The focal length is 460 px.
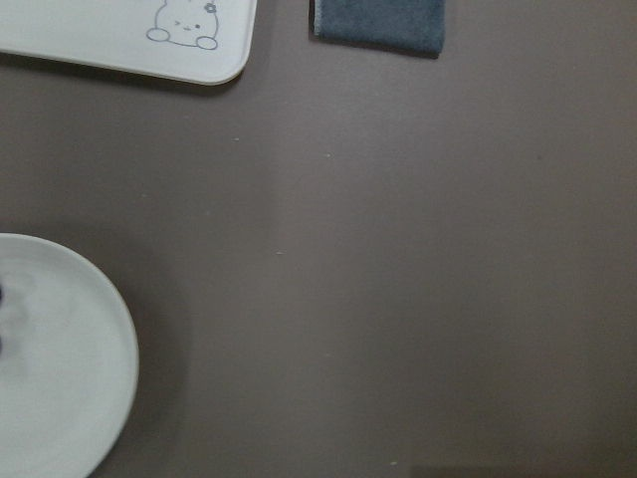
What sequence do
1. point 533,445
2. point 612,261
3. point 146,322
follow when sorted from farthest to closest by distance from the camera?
point 612,261, point 533,445, point 146,322

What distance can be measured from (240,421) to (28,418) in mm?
154

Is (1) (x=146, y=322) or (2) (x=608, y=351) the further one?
(2) (x=608, y=351)

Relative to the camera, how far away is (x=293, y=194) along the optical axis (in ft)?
1.286

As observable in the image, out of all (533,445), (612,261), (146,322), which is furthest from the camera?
(612,261)

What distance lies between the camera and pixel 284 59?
0.408 metres

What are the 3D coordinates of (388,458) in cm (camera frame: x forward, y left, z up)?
(37.2, -5.6, -17.9)

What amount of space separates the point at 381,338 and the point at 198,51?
29.0 cm

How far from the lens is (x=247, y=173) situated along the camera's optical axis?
389mm

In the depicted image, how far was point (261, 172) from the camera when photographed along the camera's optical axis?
15.40 inches

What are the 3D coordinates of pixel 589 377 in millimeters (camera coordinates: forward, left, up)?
(403, -237, -123)

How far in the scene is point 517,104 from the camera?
1.417ft

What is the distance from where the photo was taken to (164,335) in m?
0.362

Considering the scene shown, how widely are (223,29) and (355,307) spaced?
266 millimetres

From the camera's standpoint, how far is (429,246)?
40.1 cm

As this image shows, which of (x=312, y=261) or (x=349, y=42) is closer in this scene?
(x=312, y=261)

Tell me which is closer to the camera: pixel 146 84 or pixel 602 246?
pixel 146 84

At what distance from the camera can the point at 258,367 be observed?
0.368 metres

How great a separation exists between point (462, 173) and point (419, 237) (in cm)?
7.2

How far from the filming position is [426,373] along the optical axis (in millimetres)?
385

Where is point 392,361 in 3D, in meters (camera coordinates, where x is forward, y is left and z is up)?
(0.383, -0.061, -0.104)

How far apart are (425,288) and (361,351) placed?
0.077 meters

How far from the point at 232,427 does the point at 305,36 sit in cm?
33.8
